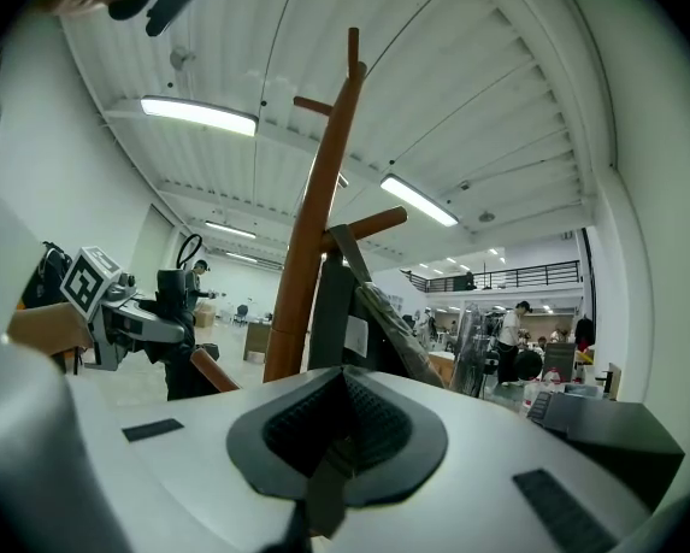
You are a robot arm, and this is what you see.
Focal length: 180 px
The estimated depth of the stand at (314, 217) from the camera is 16.4 cm.
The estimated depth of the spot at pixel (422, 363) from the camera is 10.7 cm.
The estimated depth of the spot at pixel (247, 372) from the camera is 257.4 cm.
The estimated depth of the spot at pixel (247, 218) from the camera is 369.7 cm.
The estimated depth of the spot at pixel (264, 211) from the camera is 326.8 cm.
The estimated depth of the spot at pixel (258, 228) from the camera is 411.8 cm.
